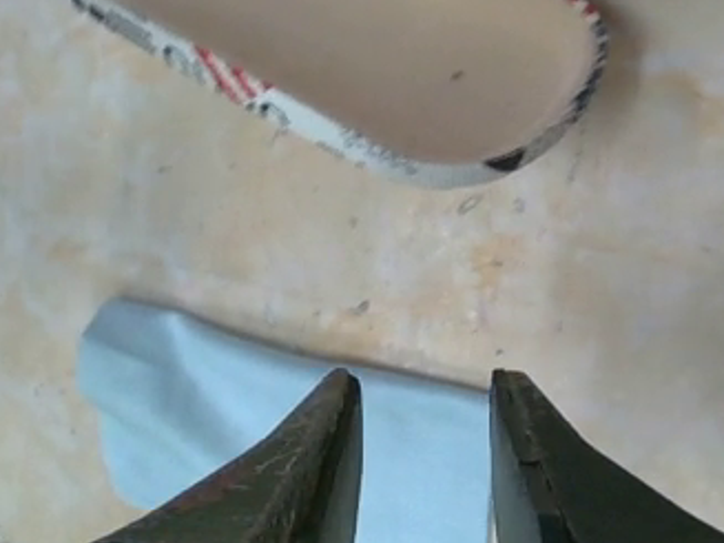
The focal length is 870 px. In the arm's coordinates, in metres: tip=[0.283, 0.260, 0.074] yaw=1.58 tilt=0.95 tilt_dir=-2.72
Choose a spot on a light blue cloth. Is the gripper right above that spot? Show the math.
Light blue cloth: pixel (189, 393)
Going straight down, the gripper lands at: (561, 348)
Error right in the picture: about -0.120 m
Error up in the picture: about -0.021 m
Picture right, in the arm's axes = (cos(yaw), sin(yaw)) = (cos(1.58), sin(1.58)) = (-0.009, 1.000)
Picture up, in the arm's axes = (-sin(yaw), cos(yaw)) = (-1.000, -0.009)
Move = error right * picture right + error up * picture up = -0.120 * (-0.009, 1.000) + (-0.021) * (-1.000, -0.009) = (0.022, -0.120) m
New position = tip + move = (0.283, 0.260) + (0.022, -0.120) = (0.305, 0.140) m
Length of the move = sqrt(0.022^2 + (-0.120)^2) = 0.122 m
Lined up (within 0.02 m)? 0.122 >= 0.02, so no
